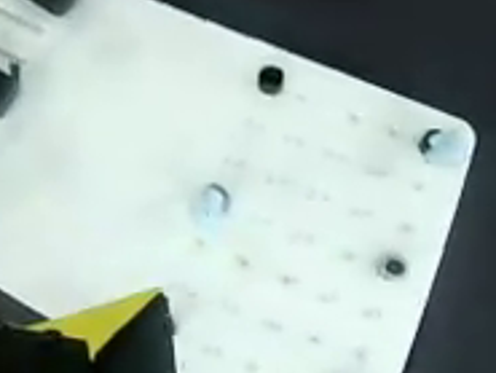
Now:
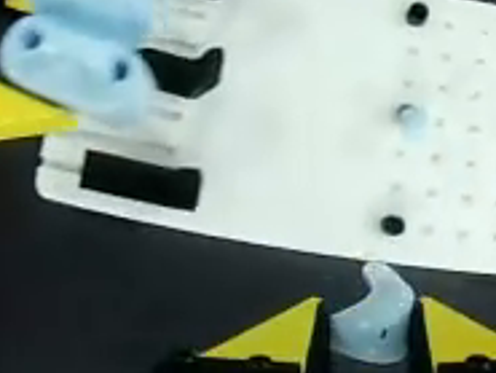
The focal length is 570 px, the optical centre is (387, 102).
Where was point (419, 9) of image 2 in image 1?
[274, 75]
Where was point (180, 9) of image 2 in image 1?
[17, 17]
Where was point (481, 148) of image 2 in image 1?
[306, 265]
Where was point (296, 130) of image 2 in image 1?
[86, 184]
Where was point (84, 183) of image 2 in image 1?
out of view
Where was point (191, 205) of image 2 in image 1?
out of view
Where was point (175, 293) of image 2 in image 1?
out of view
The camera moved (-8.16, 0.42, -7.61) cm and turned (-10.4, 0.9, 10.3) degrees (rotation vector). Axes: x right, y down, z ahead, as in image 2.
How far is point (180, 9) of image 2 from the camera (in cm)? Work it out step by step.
Same point in image 1: (17, 17)
Lens distortion: too large to triangulate
Depth: about 30.7 cm
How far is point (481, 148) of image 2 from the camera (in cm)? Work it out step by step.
Same point in image 1: (306, 265)
Lens distortion: too large to triangulate
Depth: about 31.7 cm
